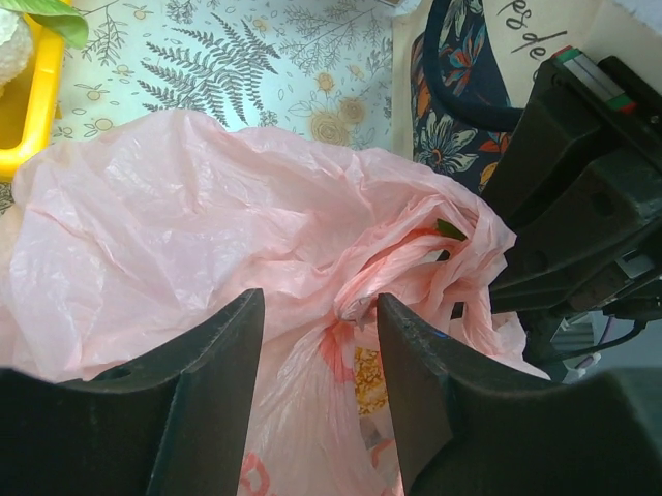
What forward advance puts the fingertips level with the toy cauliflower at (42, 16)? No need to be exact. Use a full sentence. The fingertips would draw even with the toy cauliflower at (42, 16) after a forward move of 173 millimeters.
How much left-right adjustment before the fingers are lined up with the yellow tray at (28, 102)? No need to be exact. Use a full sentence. The lateral offset of the yellow tray at (28, 102) from the gripper fingertips is 177 millimeters left.
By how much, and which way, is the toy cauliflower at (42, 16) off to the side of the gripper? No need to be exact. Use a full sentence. For the fingers to line up with the toy cauliflower at (42, 16), the hand should shift 163 millimeters left.
